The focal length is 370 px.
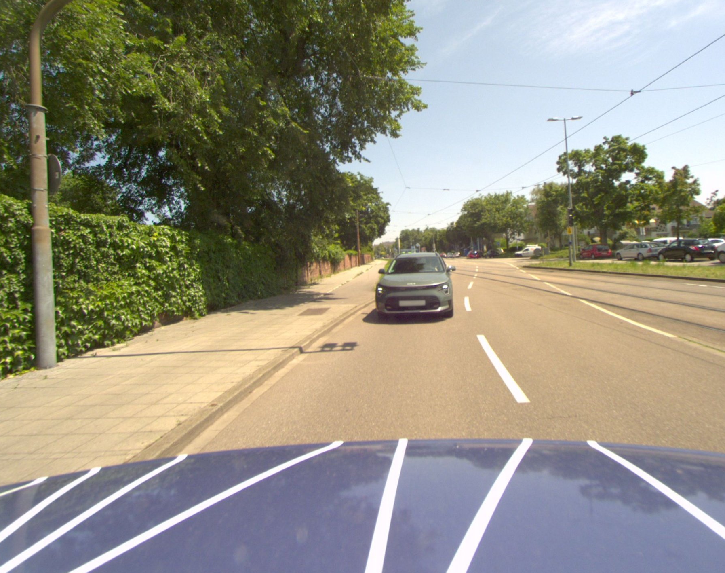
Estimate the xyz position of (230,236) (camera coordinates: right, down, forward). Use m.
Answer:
(-4.39, -1.74, 13.05)

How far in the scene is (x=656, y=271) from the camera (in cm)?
1478

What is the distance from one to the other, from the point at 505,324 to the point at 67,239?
8120 millimetres

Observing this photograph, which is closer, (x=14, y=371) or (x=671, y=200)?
(x=14, y=371)

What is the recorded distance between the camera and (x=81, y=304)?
22.2 ft

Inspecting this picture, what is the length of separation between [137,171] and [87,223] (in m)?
13.9

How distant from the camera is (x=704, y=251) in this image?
67.5 ft

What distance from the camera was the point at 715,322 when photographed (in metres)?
6.60

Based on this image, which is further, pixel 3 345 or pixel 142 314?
pixel 142 314

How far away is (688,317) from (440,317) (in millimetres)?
5384

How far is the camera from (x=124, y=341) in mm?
6981

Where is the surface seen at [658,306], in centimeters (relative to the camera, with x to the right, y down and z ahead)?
(749, 52, 854)

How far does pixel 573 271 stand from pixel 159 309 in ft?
66.0

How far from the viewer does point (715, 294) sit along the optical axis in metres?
9.42

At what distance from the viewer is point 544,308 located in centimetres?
956

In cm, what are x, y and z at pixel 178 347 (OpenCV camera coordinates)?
(-335, 111, 742)

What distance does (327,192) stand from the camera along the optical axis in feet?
46.1

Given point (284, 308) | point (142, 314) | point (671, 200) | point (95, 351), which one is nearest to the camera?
point (95, 351)

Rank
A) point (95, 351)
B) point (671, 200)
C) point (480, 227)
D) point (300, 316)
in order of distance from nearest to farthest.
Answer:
point (95, 351), point (300, 316), point (671, 200), point (480, 227)

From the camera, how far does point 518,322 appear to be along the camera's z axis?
26.5 ft

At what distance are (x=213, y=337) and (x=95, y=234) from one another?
2847 mm

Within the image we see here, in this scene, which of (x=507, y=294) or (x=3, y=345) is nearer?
(x=3, y=345)

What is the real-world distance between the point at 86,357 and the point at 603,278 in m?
18.3
